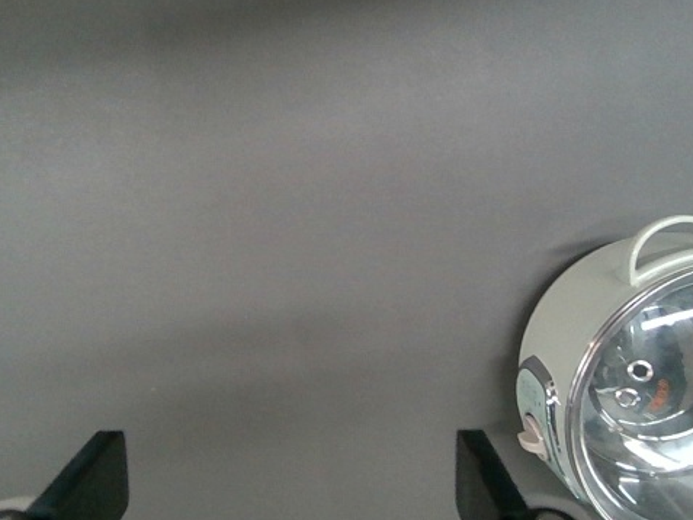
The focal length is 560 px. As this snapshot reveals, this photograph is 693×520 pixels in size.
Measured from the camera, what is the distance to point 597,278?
472mm

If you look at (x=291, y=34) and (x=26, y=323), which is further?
(x=26, y=323)

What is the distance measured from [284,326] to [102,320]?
18.4cm

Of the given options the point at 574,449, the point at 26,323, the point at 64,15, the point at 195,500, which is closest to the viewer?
the point at 574,449

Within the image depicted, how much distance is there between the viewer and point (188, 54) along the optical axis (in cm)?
50.8

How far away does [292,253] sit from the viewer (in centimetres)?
54.3

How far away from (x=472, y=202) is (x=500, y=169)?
39 millimetres

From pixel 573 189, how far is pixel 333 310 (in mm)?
253

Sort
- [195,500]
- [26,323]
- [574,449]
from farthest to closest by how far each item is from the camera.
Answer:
1. [195,500]
2. [26,323]
3. [574,449]

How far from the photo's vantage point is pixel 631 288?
432 mm

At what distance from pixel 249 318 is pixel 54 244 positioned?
206 millimetres

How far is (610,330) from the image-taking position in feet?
1.383

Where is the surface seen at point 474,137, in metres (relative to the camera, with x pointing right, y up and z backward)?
(0.117, 0.113, -0.524)

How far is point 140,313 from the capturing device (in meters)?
0.553

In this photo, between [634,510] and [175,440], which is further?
[175,440]

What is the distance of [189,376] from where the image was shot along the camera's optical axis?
0.566 m

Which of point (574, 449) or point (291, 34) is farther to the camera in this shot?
point (291, 34)

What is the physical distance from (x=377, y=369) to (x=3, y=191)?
0.408m

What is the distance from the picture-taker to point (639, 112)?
1.709 feet

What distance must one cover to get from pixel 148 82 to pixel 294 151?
0.150 meters

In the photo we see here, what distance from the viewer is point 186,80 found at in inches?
20.16

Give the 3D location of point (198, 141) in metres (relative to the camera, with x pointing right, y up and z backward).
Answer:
(-0.140, 0.112, -0.522)

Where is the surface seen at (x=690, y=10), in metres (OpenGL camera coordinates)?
(0.303, 0.220, -0.505)
